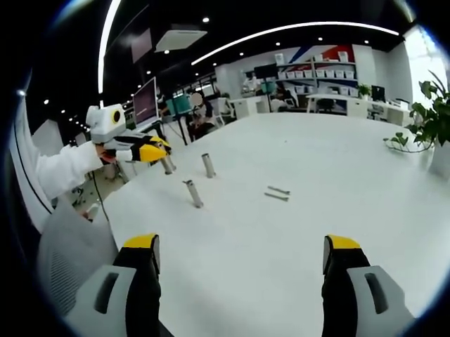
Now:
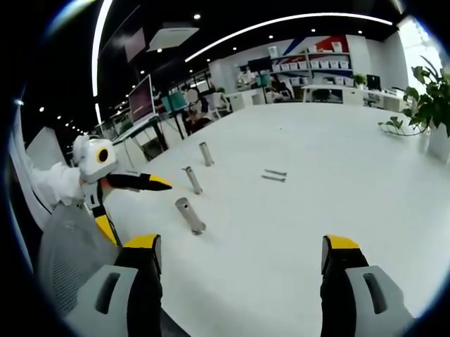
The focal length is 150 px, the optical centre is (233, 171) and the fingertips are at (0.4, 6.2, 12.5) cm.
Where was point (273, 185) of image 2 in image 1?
[275, 202]
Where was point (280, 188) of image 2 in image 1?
[282, 206]
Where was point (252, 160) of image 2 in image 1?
[255, 174]
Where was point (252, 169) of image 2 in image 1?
[254, 184]
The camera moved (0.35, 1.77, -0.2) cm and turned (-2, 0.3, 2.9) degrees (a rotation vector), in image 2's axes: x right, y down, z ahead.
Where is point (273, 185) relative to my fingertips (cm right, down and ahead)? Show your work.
Same point in image 1: (275, 202)
Lens distortion: small
Without the rotation = (275, 202) rotated by (2, -0.3, -2.9) degrees = (275, 194)
Parallax in y = 194 - 185 = 9 px, too small to triangulate
Depth ≈ 27.3 cm
Right of the camera ≈ 7.5 cm
Down from the camera ≈ 2.6 cm
Offset = (right, down, depth) - fingertips = (7.5, 2.6, 27.3) - (0.4, 6.2, 12.5) = (7.1, -3.6, 14.8) cm
Is that point where the fingertips would close? no
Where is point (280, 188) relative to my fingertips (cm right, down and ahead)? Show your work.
Same point in image 1: (282, 206)
Lens distortion: small
Without the rotation = (282, 206) rotated by (2, -0.3, -2.9) degrees = (282, 198)
Parallax in y = 198 - 188 = 10 px
Pixels from centre = 198 - 171 = 27 px
Depth = (focal length · move down - pixels from centre · move ahead) / parallax = (150 · 1.77 - 27 · (-0.2)) / 10 = (265.5 - (-5.4)) / 10 = 270.9 / 10 = 27.1 cm
Right of the camera ≈ 8.8 cm
Down from the camera ≈ 3.1 cm
Offset = (right, down, depth) - fingertips = (8.8, 3.1, 27.1) - (0.4, 6.2, 12.5) = (8.4, -3.1, 14.6) cm
Is that point where the fingertips would close? no
